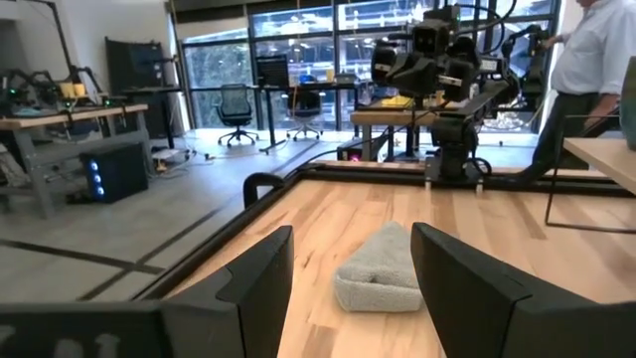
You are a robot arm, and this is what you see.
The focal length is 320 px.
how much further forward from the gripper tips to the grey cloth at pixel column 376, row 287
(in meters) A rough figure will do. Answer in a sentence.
Moving straight along its axis, the tool tip reaches the level of the grey cloth at pixel column 376, row 287 after 0.20 meters.
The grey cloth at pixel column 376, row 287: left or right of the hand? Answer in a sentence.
Relative to the gripper, the grey cloth at pixel column 376, row 287 is on the right.
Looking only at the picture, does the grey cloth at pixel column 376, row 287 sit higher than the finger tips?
No.
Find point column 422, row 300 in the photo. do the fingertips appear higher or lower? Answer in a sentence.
In the photo, the fingertips appear higher than point column 422, row 300.
